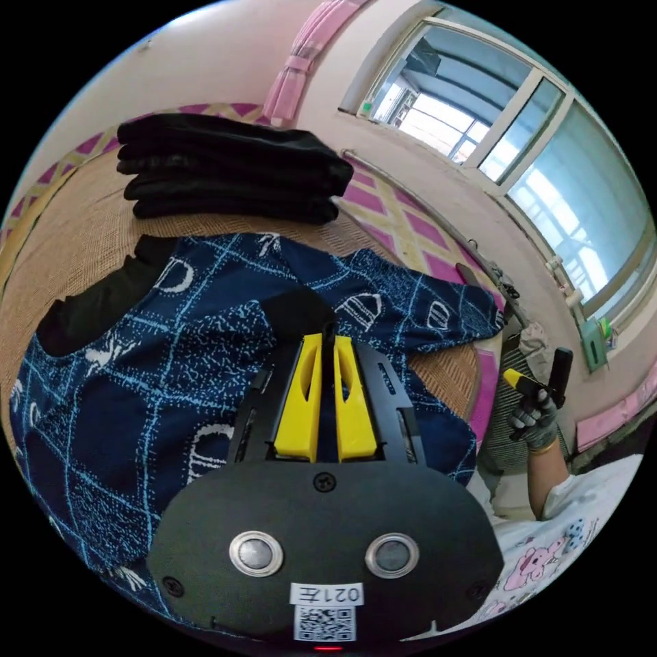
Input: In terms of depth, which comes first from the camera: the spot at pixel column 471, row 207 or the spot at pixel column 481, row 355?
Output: The spot at pixel column 481, row 355.
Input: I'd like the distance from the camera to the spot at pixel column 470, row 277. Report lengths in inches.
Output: 21.3 in.
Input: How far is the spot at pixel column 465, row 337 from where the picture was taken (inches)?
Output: 13.0 in.
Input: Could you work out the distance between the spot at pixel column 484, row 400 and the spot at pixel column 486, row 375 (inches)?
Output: 2.6 in.
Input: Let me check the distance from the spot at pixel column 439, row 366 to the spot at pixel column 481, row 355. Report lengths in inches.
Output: 7.3 in.
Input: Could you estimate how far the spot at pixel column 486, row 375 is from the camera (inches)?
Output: 12.9 in.
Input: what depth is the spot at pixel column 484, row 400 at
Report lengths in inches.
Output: 11.5 in.
